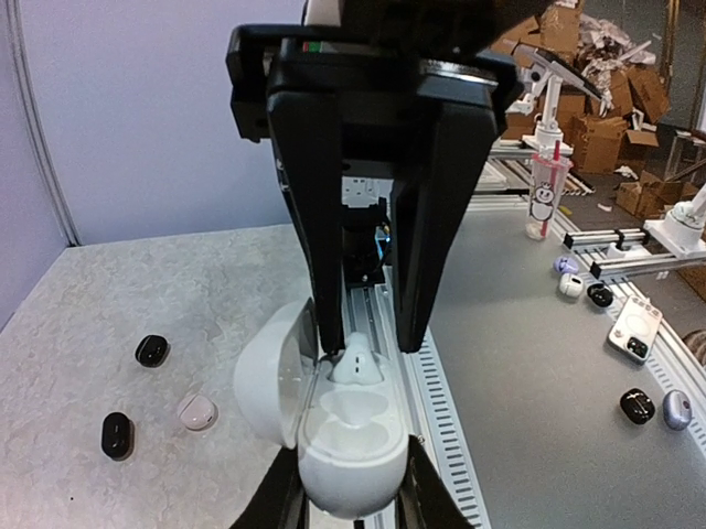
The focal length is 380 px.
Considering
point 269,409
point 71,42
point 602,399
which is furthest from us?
point 71,42

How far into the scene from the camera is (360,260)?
68.4cm

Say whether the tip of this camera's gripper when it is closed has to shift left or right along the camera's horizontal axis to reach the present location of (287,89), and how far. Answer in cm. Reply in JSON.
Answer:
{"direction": "left", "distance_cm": 1.8}

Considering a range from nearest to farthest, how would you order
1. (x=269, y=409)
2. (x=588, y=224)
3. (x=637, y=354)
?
(x=269, y=409) < (x=637, y=354) < (x=588, y=224)

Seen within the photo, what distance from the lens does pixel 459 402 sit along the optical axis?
43.9cm

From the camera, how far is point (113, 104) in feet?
2.266

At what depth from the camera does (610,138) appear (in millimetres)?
3100

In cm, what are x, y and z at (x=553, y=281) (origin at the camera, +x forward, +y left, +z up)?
(63.2, -37.9, -4.2)

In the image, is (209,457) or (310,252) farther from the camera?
(209,457)

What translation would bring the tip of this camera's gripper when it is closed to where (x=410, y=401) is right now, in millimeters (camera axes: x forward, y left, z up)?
(353, -76, -127)

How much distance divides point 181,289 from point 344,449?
2.165ft

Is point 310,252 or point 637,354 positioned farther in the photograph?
point 637,354

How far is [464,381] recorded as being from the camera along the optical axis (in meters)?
0.466

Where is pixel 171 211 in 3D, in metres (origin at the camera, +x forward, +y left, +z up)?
(0.854, 0.443, 0.120)

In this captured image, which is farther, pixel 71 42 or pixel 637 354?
pixel 71 42

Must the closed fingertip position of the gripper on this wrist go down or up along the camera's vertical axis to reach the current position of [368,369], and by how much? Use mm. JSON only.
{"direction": "up", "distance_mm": 23}

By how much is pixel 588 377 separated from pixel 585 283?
0.779ft

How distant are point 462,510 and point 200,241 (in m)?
0.717

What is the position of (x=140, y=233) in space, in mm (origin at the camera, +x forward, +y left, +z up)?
(878, 548, 69)

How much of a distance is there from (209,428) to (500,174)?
101.9cm

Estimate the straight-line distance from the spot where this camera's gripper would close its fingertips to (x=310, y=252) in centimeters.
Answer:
5.7

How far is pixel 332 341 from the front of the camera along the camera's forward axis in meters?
0.112

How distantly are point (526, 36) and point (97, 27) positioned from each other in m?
3.660

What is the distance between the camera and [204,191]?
2.736 ft

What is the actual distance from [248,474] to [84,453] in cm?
23.4

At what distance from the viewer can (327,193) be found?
0.103 m

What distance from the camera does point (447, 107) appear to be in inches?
3.98
